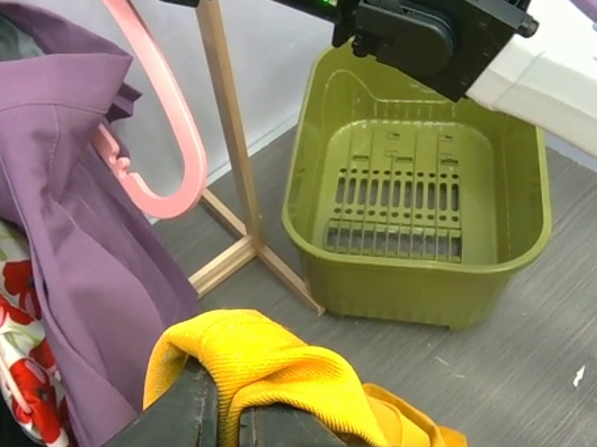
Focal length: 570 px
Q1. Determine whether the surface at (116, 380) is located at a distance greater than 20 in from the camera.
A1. no

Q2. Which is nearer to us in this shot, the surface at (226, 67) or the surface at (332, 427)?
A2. surface at (332, 427)

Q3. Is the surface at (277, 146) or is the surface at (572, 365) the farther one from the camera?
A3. surface at (277, 146)

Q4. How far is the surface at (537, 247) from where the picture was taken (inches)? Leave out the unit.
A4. 23.5

